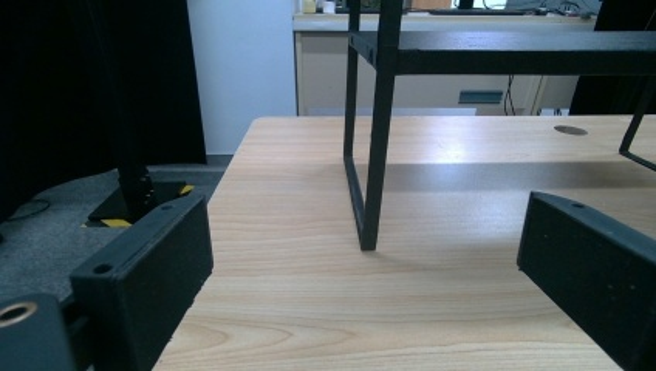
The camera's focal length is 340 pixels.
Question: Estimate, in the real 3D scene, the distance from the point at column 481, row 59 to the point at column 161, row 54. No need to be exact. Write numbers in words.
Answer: one hundred forty-eight centimetres

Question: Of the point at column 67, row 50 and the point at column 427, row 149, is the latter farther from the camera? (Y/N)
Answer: N

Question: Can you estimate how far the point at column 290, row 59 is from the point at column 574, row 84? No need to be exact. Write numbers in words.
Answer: one hundred forty-four centimetres

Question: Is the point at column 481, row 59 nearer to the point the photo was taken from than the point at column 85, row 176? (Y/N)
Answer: Y

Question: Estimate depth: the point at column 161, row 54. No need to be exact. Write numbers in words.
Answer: one hundred thirty-nine centimetres

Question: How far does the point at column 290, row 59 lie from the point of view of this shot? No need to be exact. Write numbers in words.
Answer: one hundred fifty-eight centimetres

